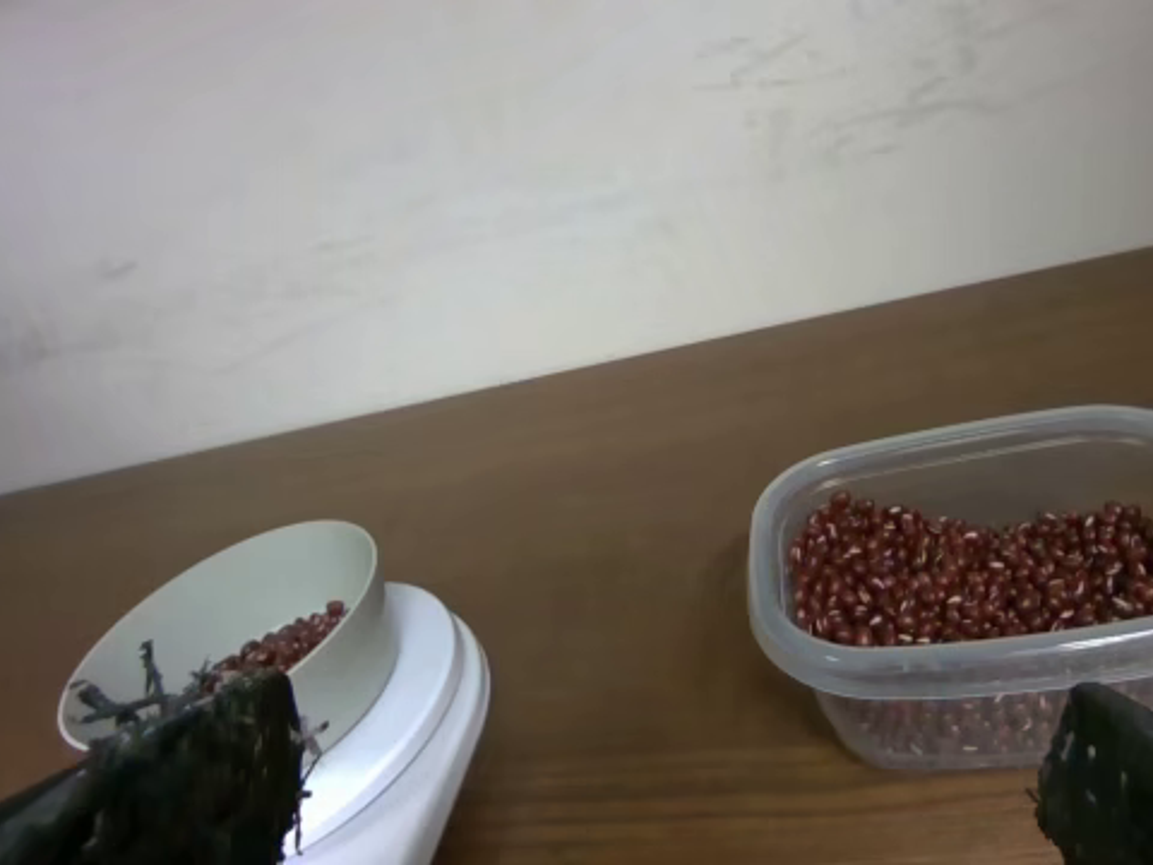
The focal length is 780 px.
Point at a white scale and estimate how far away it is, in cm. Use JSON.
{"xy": [385, 779], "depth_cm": 28.2}
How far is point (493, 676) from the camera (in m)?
0.362
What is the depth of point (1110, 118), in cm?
53.1
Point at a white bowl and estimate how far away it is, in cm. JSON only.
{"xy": [303, 565], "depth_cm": 35.4}
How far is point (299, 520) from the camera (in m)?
0.551
